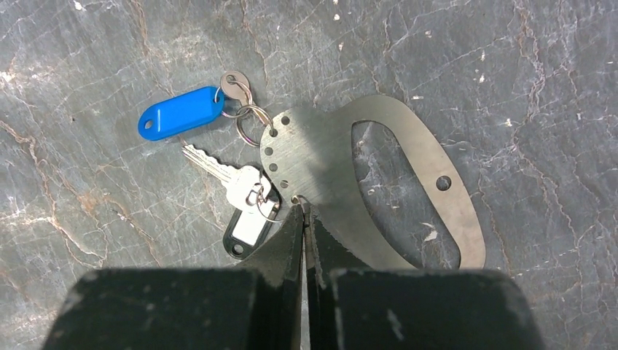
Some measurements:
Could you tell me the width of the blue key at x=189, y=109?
The breadth of the blue key at x=189, y=109 is about 1.8 centimeters.

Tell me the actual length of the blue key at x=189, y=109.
The length of the blue key at x=189, y=109 is about 4.8 centimeters.

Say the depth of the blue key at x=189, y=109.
The blue key at x=189, y=109 sits 15.8 centimeters from the camera.

